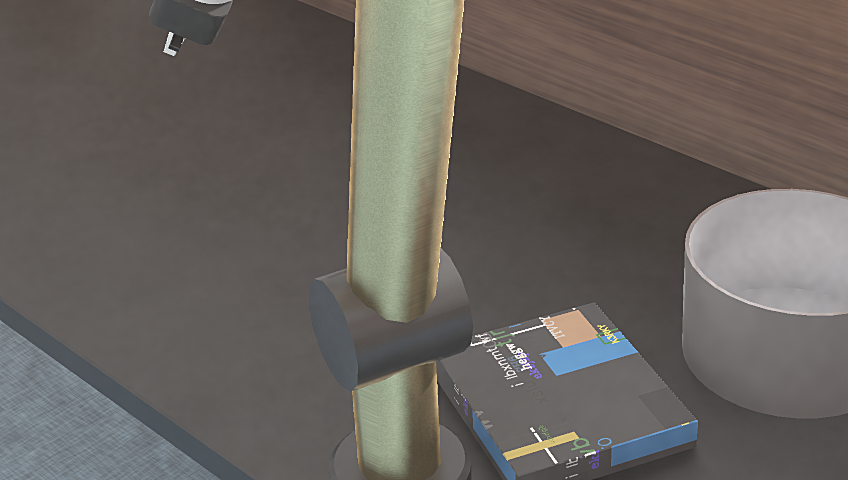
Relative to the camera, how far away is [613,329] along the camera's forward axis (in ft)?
3.810

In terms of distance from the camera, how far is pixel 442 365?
113.4cm

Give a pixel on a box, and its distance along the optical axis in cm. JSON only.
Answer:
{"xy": [564, 399], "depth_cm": 109.3}

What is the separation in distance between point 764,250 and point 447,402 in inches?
11.53

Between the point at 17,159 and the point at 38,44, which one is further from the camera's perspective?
the point at 38,44

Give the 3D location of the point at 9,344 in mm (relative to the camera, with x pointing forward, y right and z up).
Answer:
(2340, -643, -162)

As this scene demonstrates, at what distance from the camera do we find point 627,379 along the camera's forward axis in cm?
111.0

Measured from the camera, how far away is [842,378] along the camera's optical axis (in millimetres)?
1084

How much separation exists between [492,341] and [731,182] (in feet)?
1.146

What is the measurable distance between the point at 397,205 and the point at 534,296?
16.00 inches

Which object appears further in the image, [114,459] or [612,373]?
[114,459]

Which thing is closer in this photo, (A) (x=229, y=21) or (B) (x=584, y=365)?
(B) (x=584, y=365)

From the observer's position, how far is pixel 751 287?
1.235 meters

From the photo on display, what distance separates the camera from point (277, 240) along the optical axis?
1.334m

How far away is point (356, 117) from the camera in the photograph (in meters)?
0.837

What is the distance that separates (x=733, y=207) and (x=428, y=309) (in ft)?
1.159

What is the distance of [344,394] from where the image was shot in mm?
1150

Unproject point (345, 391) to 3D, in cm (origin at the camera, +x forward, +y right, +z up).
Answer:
(115.3, -6.0, -11.6)
